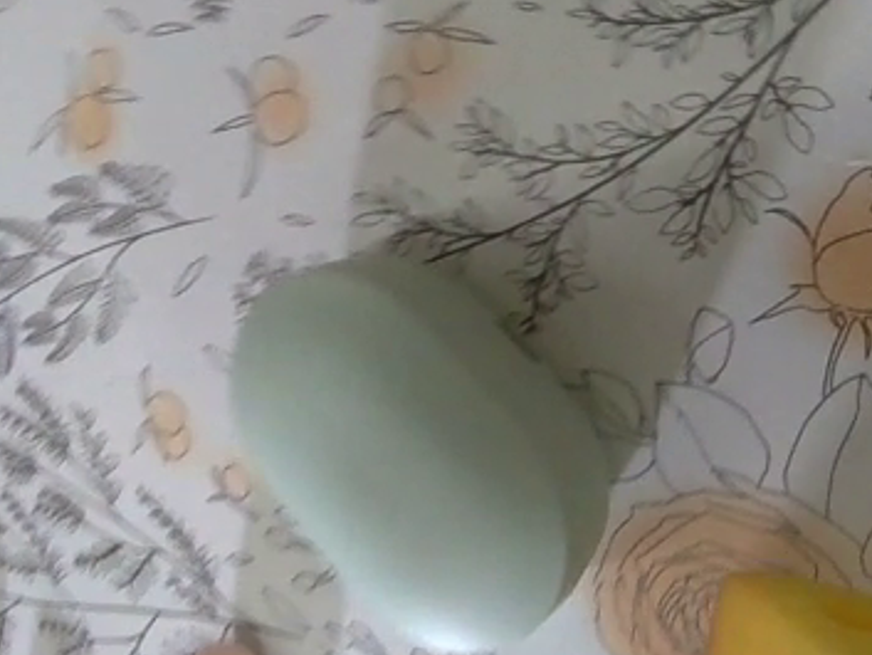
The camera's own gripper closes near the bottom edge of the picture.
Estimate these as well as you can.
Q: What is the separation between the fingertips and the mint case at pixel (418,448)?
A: 0.039 m
